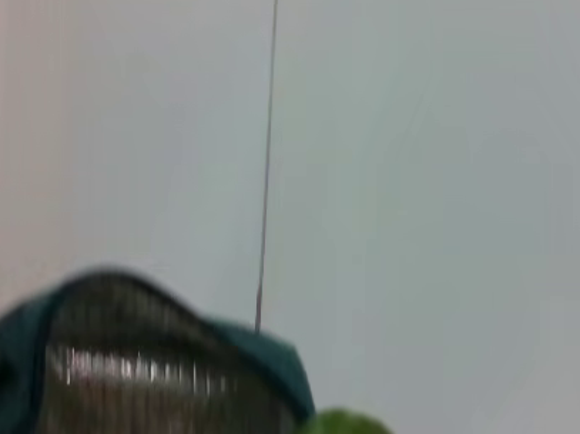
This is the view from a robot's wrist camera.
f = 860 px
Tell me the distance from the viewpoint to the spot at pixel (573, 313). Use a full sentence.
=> The spot at pixel (573, 313) appears at a camera distance of 437 millimeters.
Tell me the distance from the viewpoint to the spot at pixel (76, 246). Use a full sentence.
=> The spot at pixel (76, 246) appears at a camera distance of 979 millimeters.
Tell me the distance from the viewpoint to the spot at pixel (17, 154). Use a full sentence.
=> The spot at pixel (17, 154) appears at a camera distance of 1144 millimeters.
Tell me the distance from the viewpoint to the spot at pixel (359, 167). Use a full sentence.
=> The spot at pixel (359, 167) appears at a camera distance of 574 millimeters.
